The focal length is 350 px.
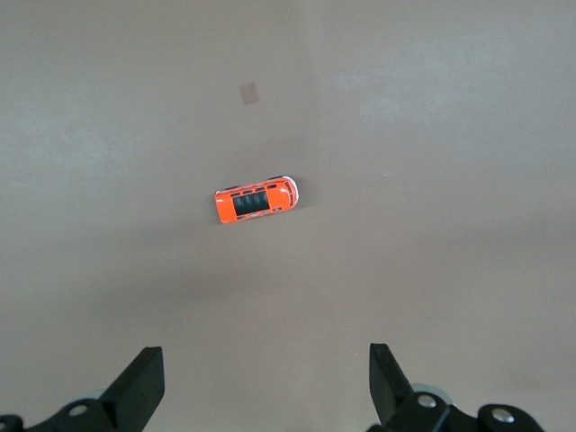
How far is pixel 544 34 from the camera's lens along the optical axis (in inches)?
20.06

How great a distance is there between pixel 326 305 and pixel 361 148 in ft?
0.88

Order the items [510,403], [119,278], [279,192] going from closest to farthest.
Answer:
[279,192] < [119,278] < [510,403]

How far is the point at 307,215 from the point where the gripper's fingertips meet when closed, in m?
0.41

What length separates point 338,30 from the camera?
50.8 cm

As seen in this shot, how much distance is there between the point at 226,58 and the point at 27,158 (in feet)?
1.15

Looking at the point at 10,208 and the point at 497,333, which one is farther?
the point at 497,333

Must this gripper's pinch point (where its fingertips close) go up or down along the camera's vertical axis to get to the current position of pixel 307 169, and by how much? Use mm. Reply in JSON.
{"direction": "up", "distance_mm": 141}

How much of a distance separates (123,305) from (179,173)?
252 millimetres

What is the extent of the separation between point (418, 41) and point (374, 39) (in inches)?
2.58

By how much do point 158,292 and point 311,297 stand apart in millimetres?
260

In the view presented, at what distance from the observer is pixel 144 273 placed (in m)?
0.58

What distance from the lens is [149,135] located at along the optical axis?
1.763 ft

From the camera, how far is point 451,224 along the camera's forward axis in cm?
56.8

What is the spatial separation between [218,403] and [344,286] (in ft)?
1.05

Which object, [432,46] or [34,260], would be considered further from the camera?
[34,260]

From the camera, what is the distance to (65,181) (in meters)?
0.55

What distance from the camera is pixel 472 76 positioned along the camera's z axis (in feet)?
1.71

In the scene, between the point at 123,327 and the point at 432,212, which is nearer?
the point at 432,212

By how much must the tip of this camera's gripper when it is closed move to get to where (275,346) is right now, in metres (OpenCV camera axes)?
(-0.016, 0.161, 0.448)

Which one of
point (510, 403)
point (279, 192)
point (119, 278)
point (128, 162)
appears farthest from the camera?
point (510, 403)

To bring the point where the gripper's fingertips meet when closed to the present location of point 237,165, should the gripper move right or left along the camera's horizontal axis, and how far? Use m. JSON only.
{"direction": "left", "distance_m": 0.074}

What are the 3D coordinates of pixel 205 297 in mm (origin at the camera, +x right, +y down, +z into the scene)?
(-145, 132, 594)

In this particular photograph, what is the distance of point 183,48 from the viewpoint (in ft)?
1.68

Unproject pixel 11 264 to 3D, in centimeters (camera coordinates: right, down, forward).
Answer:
(-46.8, 7.4, 57.9)

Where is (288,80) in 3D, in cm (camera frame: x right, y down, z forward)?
(-0.4, -20.9, 52.2)

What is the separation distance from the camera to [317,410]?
0.64 meters
